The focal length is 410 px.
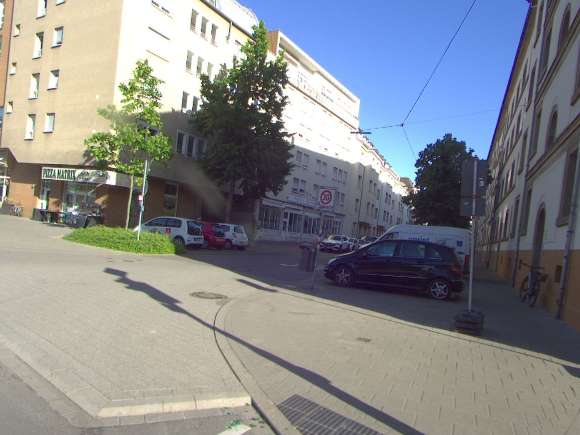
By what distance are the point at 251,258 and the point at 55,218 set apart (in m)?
16.4

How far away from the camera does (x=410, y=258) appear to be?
38.4 feet

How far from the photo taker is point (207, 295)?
871cm

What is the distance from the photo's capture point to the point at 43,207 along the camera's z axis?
30263 mm

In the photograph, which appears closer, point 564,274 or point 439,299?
point 564,274

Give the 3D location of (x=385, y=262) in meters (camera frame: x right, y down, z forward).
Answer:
(2.80, 1.28, 11.88)

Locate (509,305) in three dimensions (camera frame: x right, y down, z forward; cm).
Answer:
(607, 234, 1117)

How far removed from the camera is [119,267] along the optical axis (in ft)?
36.6

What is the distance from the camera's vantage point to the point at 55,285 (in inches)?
305

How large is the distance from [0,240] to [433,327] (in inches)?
576

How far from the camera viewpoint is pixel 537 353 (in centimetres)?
578

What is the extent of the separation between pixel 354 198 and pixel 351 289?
4403 centimetres

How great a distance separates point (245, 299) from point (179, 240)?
461 inches

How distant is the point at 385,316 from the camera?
7.84 meters

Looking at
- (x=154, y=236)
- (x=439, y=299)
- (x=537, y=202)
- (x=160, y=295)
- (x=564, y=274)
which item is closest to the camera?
(x=160, y=295)

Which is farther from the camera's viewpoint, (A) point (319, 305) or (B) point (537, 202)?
(B) point (537, 202)

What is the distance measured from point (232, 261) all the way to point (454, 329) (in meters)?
10.8

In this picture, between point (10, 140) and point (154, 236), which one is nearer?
point (154, 236)

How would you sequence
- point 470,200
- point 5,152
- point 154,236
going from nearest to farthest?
point 470,200 → point 154,236 → point 5,152

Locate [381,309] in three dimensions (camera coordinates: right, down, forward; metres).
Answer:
(1.95, 1.89, 8.63)

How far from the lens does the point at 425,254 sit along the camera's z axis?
11600 millimetres

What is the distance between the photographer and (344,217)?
183 feet

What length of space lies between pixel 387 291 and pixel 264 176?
696 inches
